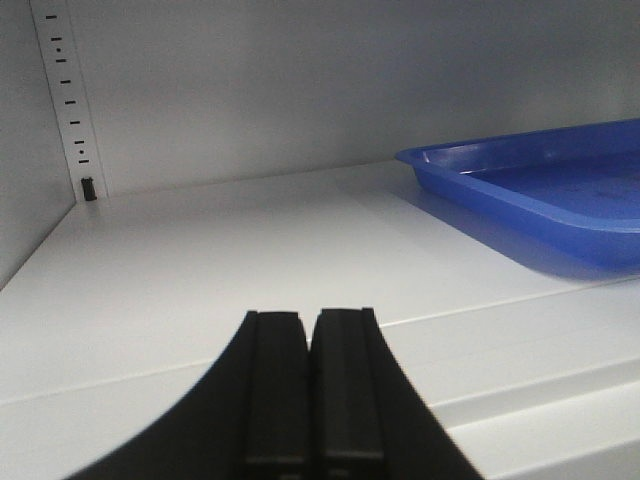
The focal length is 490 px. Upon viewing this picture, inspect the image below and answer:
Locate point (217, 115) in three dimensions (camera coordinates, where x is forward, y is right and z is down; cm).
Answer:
(53.4, -9.8, -11.1)

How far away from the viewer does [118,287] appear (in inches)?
11.70

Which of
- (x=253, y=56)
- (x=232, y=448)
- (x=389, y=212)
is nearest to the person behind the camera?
(x=232, y=448)

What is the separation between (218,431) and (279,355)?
0.02 m

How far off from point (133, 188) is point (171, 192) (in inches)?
1.74

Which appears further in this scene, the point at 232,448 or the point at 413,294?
the point at 413,294

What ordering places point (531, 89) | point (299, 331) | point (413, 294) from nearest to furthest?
point (299, 331)
point (413, 294)
point (531, 89)

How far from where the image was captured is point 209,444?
69 mm

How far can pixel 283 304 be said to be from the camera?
0.26 m

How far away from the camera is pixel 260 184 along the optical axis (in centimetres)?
52.6

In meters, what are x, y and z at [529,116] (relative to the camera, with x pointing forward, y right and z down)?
(0.624, 0.277, -0.127)

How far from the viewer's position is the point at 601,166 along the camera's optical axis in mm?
460

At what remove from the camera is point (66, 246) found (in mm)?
378

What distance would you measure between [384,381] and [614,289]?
0.20 m

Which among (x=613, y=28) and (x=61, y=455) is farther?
(x=613, y=28)

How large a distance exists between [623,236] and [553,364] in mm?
88

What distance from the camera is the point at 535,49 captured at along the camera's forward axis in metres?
0.60

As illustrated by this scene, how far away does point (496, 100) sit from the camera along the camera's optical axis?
608 mm

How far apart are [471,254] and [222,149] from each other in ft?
1.08

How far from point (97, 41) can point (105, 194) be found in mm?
153

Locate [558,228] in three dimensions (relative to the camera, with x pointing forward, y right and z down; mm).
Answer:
(271, 136, 6)

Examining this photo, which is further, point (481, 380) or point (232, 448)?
point (481, 380)

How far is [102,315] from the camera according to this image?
263mm
